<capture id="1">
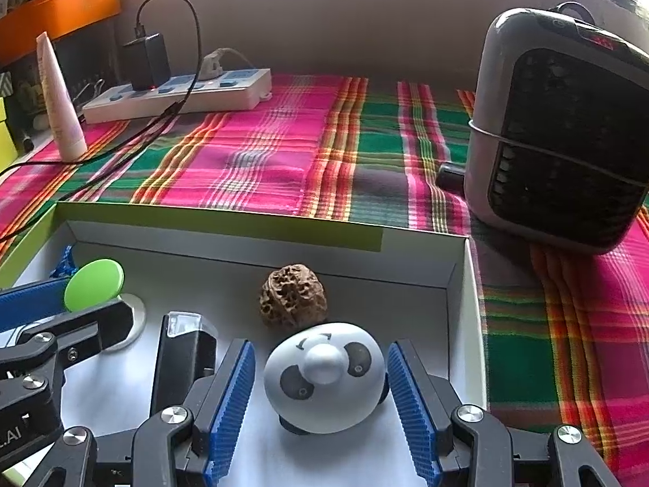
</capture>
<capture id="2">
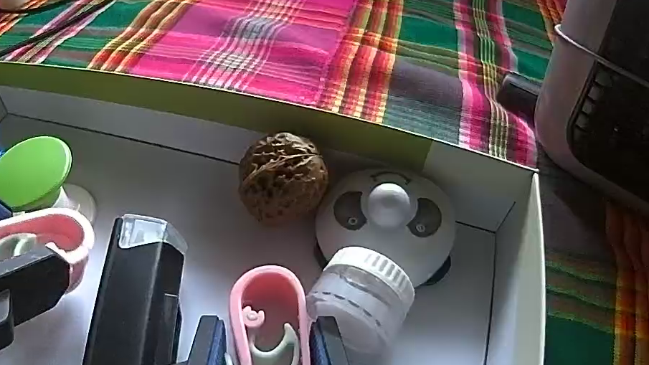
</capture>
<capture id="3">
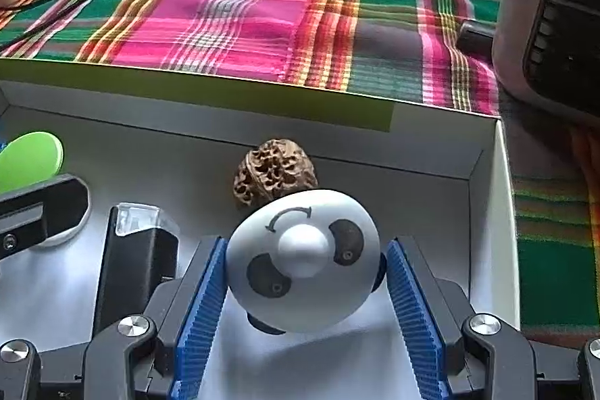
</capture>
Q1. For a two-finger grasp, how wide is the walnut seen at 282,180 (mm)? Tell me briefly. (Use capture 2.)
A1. Roughly 28 mm.

